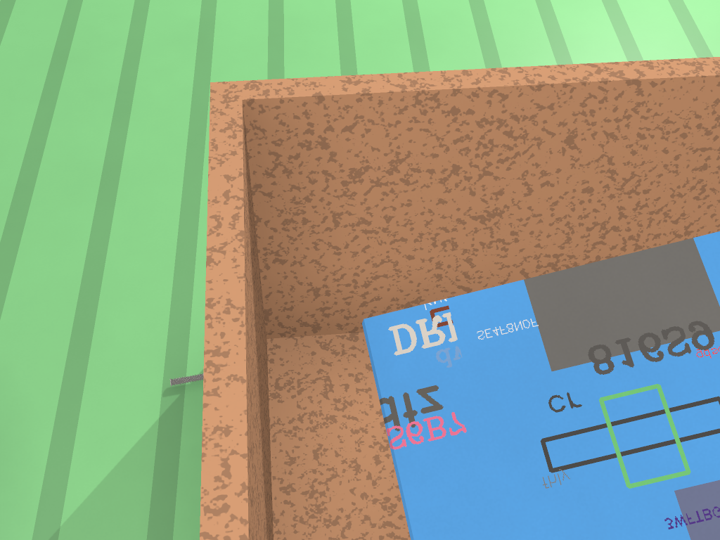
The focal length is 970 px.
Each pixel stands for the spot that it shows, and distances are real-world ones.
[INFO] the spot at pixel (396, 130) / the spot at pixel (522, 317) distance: 8.7 centimeters
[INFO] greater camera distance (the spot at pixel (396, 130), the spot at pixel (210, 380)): the spot at pixel (396, 130)
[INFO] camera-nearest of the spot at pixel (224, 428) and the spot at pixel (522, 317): the spot at pixel (224, 428)
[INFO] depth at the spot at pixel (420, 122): 31.5 centimeters
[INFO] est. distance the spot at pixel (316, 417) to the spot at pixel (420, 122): 11.8 centimeters
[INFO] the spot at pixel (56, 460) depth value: 35.1 centimeters
